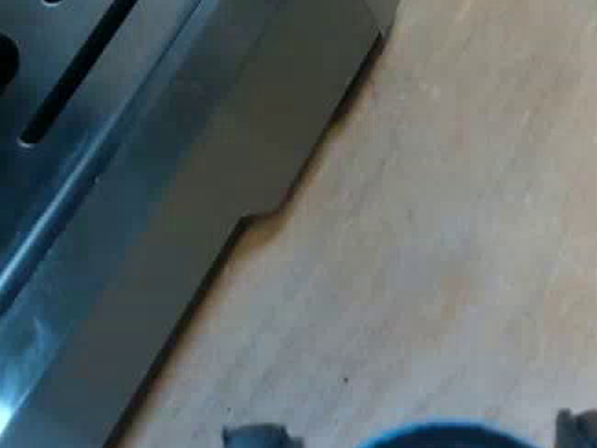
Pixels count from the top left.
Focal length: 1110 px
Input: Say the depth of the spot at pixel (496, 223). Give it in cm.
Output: 26.9cm
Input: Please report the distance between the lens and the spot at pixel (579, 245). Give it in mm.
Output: 262mm
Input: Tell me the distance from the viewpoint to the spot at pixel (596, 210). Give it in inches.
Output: 10.5in
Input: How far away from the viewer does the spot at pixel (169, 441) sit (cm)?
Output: 25.6cm
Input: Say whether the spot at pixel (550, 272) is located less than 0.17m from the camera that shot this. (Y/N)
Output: N
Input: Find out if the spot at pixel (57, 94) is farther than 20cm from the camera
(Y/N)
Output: Y
